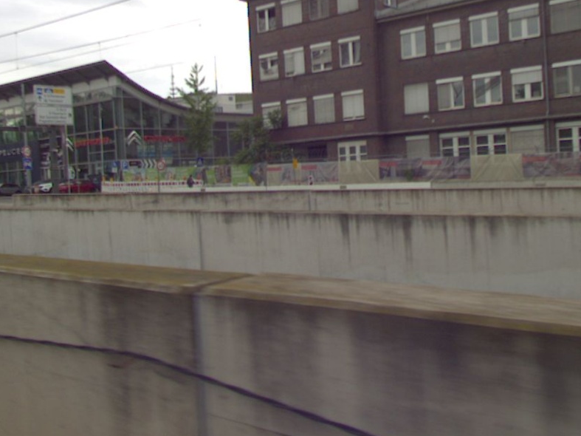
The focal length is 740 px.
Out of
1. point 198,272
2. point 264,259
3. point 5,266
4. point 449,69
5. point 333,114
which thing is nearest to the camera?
point 264,259

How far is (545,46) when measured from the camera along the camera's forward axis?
45.1m

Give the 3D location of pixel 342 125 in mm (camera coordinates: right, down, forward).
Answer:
(3834, -6628, 54165)

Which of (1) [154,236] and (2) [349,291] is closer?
(2) [349,291]

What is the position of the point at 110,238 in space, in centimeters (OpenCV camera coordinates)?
(-455, 49, 1854)

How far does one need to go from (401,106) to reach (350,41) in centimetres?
598

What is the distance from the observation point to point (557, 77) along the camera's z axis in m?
44.9

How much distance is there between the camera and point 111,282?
18.7 m

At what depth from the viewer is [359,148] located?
176 feet

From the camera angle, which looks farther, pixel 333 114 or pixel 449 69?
pixel 333 114

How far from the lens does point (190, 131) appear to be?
238 feet

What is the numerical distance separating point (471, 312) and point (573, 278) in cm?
181

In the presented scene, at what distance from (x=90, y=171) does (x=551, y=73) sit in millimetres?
46303

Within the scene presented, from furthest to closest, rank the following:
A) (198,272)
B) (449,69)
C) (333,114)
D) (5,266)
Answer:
(333,114)
(449,69)
(5,266)
(198,272)

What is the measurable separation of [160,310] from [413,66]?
3762cm

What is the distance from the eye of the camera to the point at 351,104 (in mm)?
53612

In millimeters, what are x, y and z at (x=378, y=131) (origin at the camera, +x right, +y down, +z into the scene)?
(6228, -5989, 52368)

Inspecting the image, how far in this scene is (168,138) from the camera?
2972 inches

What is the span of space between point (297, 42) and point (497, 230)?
4637 cm

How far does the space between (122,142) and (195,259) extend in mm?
57097

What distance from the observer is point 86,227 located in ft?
63.0

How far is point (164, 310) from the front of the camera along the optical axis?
57.1 feet

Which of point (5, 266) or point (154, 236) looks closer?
point (154, 236)
